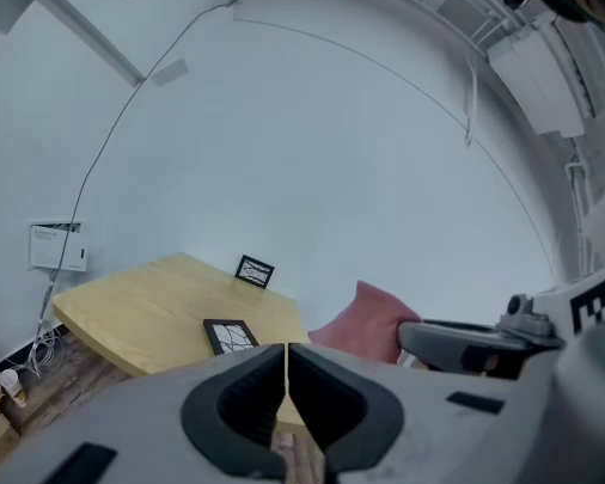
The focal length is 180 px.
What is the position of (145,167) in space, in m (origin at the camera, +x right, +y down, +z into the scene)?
(-0.764, -0.384, 0.669)

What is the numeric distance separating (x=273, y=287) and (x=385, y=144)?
89.6 centimetres

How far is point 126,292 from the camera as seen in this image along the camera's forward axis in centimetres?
30.7

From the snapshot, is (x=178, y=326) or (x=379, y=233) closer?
(x=178, y=326)

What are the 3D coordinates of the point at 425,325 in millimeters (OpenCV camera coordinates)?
(98, 64, 121)

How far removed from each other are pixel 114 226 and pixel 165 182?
40.0 cm

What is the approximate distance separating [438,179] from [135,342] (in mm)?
1360

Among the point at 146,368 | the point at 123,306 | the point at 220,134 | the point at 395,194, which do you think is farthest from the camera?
the point at 395,194

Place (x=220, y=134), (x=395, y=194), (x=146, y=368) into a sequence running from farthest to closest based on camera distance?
(x=395, y=194)
(x=220, y=134)
(x=146, y=368)

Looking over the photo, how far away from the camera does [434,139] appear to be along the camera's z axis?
2.839 feet

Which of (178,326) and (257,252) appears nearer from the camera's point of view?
(178,326)

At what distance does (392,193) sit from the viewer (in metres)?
0.848

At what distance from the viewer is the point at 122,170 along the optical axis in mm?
645

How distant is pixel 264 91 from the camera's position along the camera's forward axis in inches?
28.62

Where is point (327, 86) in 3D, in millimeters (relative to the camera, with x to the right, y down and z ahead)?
(141, -786, 765)

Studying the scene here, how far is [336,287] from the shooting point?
84.4 centimetres

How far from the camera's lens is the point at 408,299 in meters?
0.910

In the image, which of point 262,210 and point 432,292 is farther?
point 432,292

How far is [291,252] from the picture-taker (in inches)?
31.54

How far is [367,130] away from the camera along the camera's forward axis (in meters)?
0.808

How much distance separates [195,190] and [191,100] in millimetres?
486

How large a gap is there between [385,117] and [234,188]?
84.5cm

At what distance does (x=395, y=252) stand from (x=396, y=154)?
0.496m
